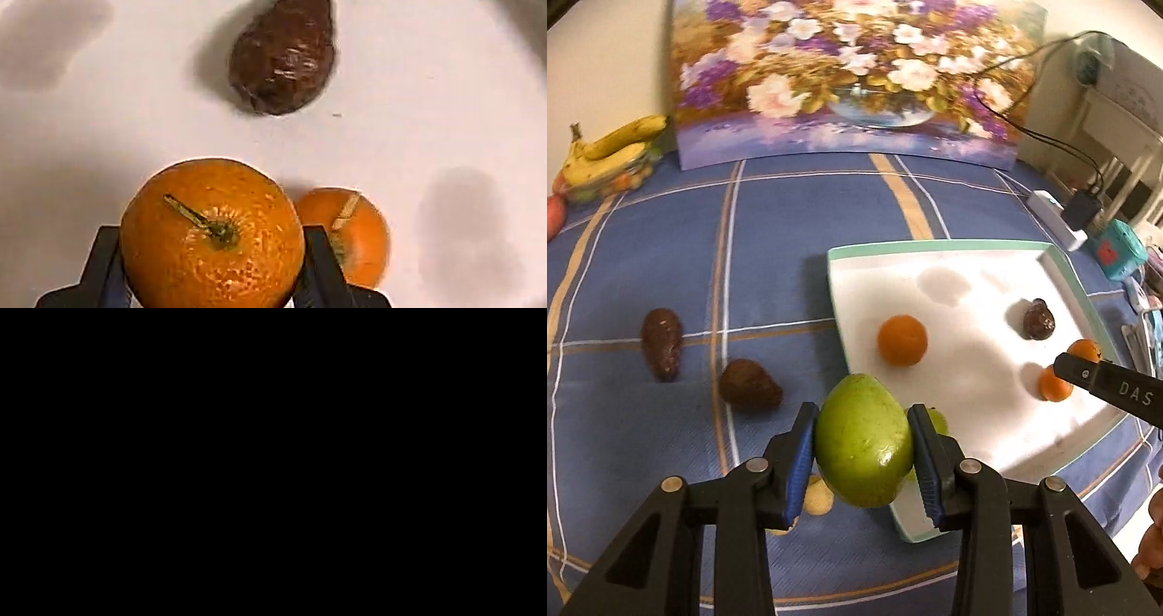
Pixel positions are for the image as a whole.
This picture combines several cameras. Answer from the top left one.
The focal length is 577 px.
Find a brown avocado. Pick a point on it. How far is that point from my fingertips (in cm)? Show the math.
Where the fingertips would meet: at (210, 253), depth ≈ 12.9 cm
Brown avocado: at (283, 48), depth ≈ 17.5 cm
Forward = object depth - fingertip depth = 17.5 - 12.9 = 4.6 cm
Right of the fingertips ≈ 2.3 cm
Down from the fingertips ≈ -5.1 cm
Distance = sqrt(forward^2 + right^2 + down^2) = sqrt(4.6^2 + 2.3^2 + (-5.1)^2) = 7.2 cm
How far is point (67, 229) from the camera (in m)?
0.20
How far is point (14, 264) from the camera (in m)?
0.20
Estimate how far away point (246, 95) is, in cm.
18.6
